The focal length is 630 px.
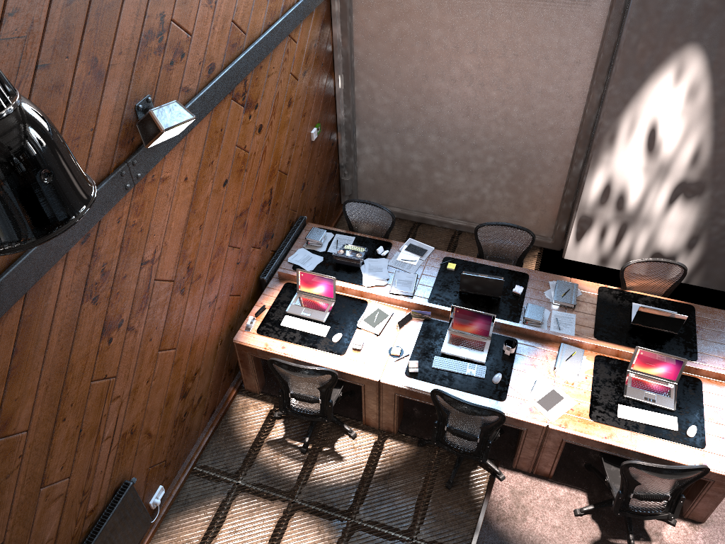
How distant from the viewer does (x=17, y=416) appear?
3.41m

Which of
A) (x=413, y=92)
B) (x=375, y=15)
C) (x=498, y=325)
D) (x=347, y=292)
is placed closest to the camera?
(x=498, y=325)

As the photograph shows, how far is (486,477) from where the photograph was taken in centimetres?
537

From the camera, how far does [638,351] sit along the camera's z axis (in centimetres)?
507

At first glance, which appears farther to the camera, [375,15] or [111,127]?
[375,15]

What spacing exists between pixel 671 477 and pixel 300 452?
2.96 meters

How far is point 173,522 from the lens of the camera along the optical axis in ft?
16.8

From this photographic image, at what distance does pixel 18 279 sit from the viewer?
3.15 meters

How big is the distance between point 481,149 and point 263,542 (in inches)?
178

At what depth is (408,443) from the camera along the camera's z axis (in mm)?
5608

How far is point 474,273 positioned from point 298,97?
7.87ft

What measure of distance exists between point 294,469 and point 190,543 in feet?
3.29

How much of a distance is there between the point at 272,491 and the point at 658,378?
333 centimetres

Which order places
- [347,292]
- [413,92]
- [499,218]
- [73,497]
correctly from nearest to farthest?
1. [73,497]
2. [347,292]
3. [413,92]
4. [499,218]

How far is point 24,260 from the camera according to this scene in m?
3.15

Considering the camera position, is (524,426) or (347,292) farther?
(347,292)

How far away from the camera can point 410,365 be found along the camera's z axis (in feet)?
17.3

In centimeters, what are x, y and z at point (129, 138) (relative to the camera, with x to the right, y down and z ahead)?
(-141, -81, 380)

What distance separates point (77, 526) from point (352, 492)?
214 cm

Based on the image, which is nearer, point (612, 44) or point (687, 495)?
point (687, 495)

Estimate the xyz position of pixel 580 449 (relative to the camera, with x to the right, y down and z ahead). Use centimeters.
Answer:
(192, 156, 553)

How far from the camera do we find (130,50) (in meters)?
3.64

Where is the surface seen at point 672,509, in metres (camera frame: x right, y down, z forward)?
(2.29, 1.75, 4.64)
